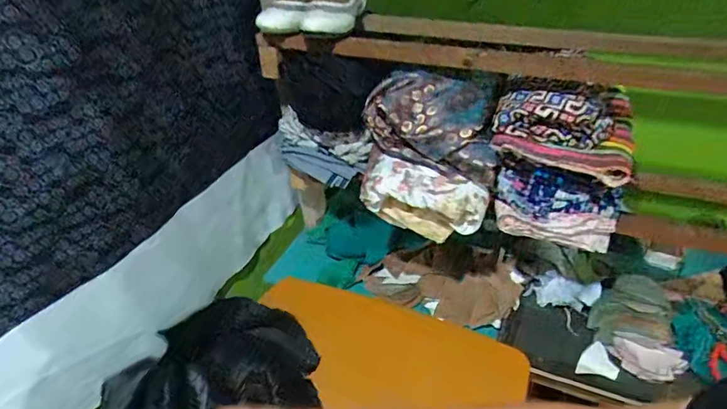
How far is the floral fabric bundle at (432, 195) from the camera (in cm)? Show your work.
Opposite edges: (362, 179), (483, 221)
Actual size ≈ 21.6 cm
Apparent size = √((483 − 362)² + (221 − 179)²) = 128 px
Focal length ≈ 470 px
Distance from the camera = focal length × actual size ÷ apparent size = 470 × 21.6 ÷ 128 = 79.3 cm
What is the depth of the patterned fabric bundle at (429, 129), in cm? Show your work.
Opposite edges: (362, 110), (497, 156)
Actual size ≈ 23.1 cm
Apparent size = √((497 − 362)² + (156 − 110)²) = 143 px
Distance from the camera = focal length × actual size ÷ apparent size = 470 × 23.1 ÷ 143 = 75.9 cm
